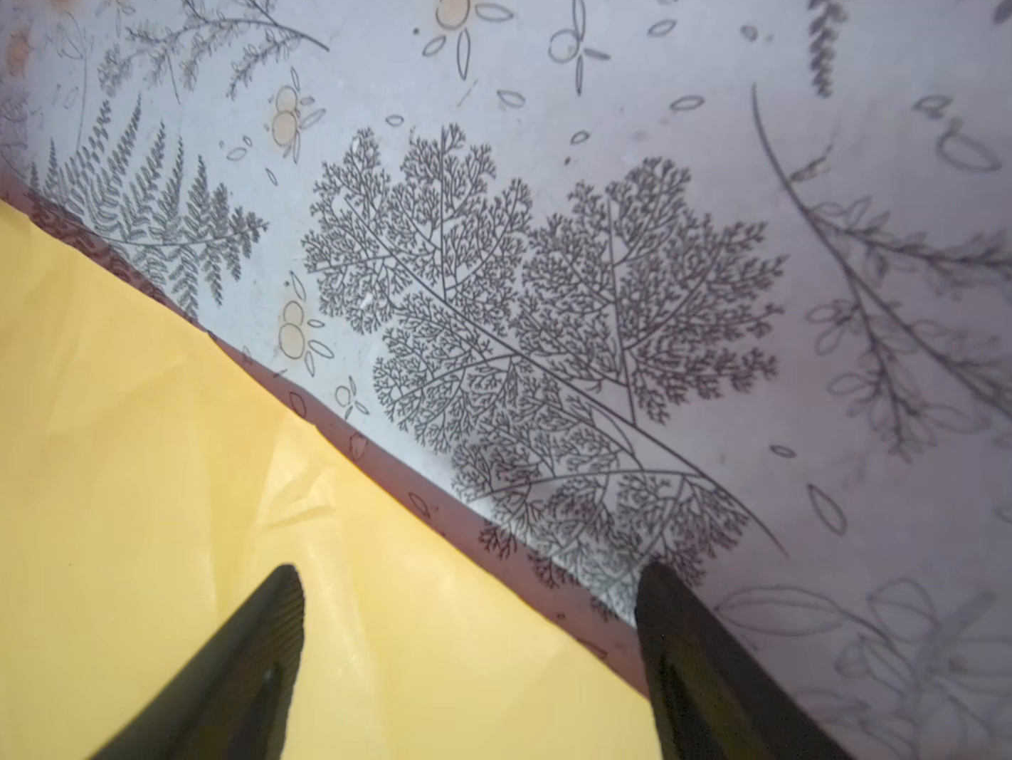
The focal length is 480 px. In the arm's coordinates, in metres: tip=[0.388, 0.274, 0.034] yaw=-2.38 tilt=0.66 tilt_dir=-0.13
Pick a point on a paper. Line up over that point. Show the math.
Paper: at (91, 488)
Where the gripper would land: (513, 554)
Offset right in the image: about -0.191 m
Offset up in the image: about -0.011 m, ignoring height (the point only appears above the landing spot because of the viewpoint)
Image right, in the arm's axes = (cos(yaw), sin(yaw)) = (cos(-2.38), sin(-2.38)) = (-0.724, -0.690)
Image up, in the arm's axes = (-sin(yaw), cos(yaw)) = (0.690, -0.724)
Move = offset right * image right + offset up * image up = -0.191 * (-0.724, -0.690) + (-0.011) * (0.690, -0.724) = (0.131, 0.140) m
New position = tip + move = (0.388, 0.274) + (0.131, 0.140) = (0.519, 0.414) m
Distance to move = sqrt(0.131^2 + 0.140^2) = 0.192 m
Already lined up (within 0.02 m)? 0.192 >= 0.02, so no
